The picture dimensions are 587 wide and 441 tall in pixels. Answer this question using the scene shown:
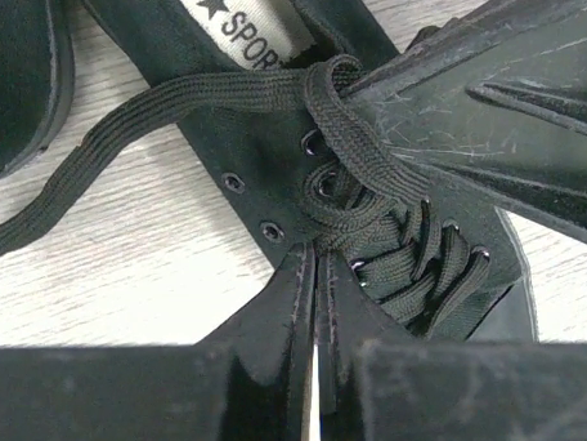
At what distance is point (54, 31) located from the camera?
0.156 m

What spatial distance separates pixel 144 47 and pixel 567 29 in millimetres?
100

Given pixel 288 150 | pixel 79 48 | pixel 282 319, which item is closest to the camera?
pixel 282 319

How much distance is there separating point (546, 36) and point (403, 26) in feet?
0.371

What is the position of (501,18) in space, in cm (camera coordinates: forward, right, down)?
(10.6, 4.1, -4.0)

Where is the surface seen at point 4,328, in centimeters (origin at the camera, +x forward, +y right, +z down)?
(20.1, -10.0, 3.7)

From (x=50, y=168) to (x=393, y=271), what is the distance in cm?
12.0

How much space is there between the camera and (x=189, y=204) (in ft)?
0.677

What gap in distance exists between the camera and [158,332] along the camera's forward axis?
21.6cm

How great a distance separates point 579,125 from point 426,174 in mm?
37

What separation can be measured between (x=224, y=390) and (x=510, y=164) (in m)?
0.106

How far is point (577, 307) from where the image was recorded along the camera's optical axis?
0.267 metres

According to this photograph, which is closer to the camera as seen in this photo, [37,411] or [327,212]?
[37,411]

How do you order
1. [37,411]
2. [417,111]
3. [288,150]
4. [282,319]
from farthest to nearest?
[288,150] > [417,111] > [282,319] > [37,411]

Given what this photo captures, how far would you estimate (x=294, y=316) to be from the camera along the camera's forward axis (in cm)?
9.6

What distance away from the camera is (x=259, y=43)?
0.177m

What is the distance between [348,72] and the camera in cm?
13.2

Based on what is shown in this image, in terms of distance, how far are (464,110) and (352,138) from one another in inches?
1.03

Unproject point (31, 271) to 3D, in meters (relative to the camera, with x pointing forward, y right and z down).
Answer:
(0.198, -0.090, 0.017)

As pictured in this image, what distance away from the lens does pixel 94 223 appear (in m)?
0.200

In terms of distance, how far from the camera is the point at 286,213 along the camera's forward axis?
165 millimetres

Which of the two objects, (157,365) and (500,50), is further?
(500,50)
